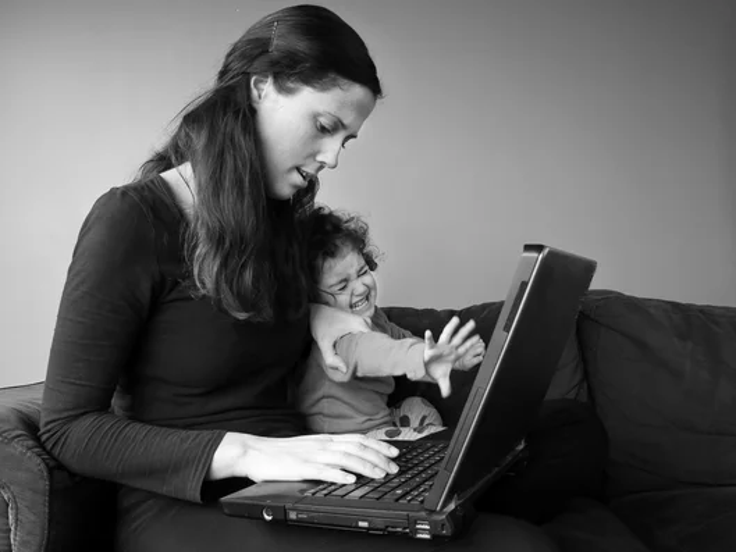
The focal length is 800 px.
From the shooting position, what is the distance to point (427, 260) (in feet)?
7.75

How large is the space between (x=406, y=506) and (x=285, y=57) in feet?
2.32

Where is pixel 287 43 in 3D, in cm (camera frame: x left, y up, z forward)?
(13, 36, 123)

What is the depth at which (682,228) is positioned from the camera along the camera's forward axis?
2.37 metres

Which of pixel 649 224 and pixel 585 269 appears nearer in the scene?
pixel 585 269

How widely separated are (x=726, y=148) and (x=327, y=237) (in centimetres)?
143

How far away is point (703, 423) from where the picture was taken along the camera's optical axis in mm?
1809

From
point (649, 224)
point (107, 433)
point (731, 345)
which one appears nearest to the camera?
point (107, 433)

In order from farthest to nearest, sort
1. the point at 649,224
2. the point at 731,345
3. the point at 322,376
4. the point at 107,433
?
the point at 649,224, the point at 731,345, the point at 322,376, the point at 107,433

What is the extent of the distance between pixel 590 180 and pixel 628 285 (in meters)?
0.33

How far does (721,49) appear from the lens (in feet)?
7.85

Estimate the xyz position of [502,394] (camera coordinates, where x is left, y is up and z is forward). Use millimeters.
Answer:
(-154, -135, 911)

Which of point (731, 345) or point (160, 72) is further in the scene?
point (160, 72)

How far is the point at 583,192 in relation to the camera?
237 centimetres

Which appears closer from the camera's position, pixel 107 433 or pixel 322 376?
pixel 107 433

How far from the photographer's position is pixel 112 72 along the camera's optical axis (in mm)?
2376

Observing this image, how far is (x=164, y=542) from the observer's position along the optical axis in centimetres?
102

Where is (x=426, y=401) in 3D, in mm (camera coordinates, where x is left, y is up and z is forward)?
(-132, -282, 1798)

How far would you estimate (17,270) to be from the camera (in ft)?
7.82

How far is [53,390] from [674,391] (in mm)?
1355

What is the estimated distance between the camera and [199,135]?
48.6 inches

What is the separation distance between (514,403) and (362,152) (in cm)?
147

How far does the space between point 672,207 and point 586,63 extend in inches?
19.6
